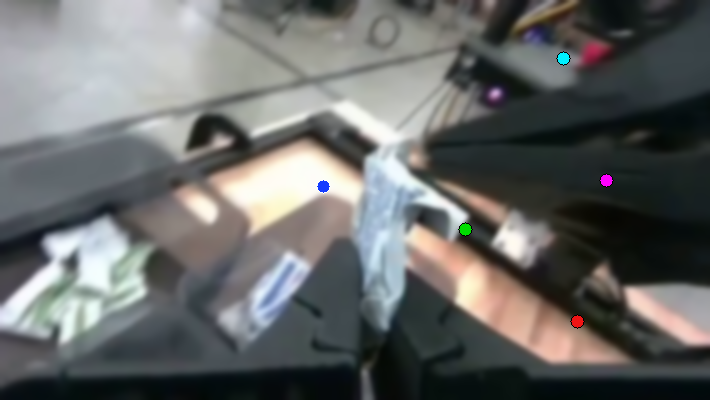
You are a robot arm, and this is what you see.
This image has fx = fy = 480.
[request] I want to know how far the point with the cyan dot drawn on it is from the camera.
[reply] 1.050 metres.
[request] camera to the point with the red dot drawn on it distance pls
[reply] 0.573 metres.
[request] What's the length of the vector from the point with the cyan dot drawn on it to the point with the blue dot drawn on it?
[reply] 0.731 metres.
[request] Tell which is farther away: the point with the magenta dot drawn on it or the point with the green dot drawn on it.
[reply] The point with the green dot drawn on it.
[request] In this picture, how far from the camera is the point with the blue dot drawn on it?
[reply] 0.588 metres.
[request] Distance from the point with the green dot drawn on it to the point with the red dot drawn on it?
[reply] 0.161 metres.
